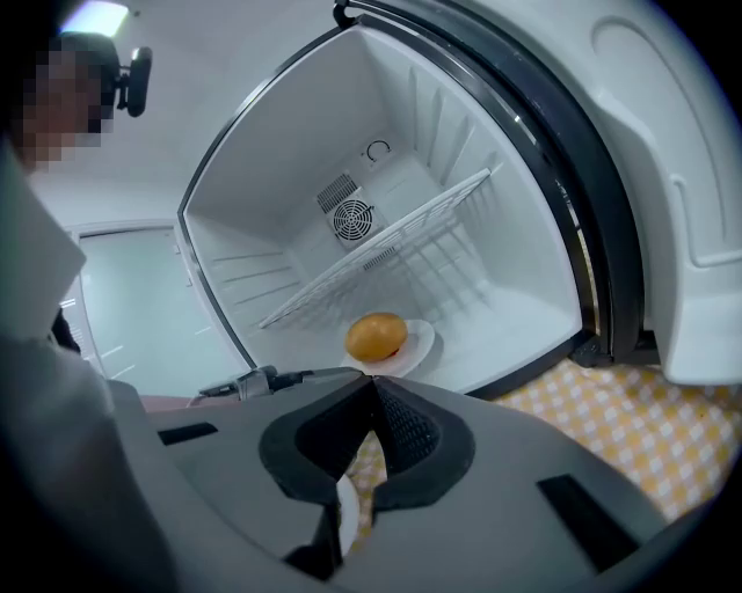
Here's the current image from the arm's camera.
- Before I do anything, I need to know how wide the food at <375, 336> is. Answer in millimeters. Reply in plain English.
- Measured across, the food at <375, 336> comes to 63 millimeters.
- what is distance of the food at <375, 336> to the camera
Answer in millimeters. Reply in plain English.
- The camera sees the food at <375, 336> at a depth of 224 millimeters.
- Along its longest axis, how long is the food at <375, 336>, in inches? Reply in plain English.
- The longest visible dimension of the food at <375, 336> is 3.5 inches.
